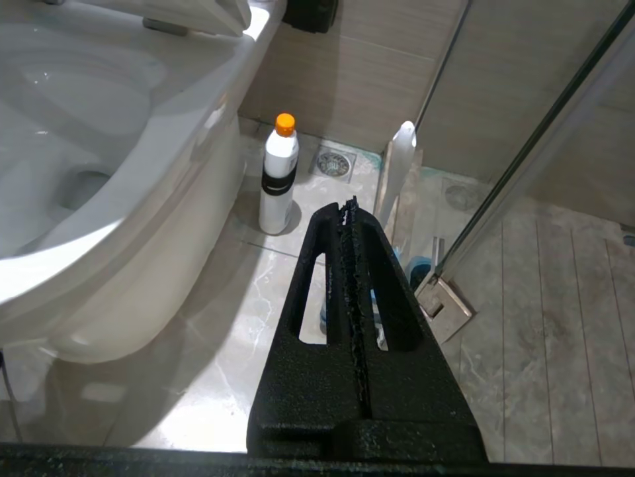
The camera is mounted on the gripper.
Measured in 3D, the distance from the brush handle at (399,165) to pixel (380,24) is 17.9in.
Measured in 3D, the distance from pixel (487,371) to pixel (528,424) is 4.0in.
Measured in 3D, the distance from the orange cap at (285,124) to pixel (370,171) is 15.3in.
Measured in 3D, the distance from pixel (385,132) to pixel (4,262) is 33.0in.
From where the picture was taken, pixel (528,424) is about 28.9in away.
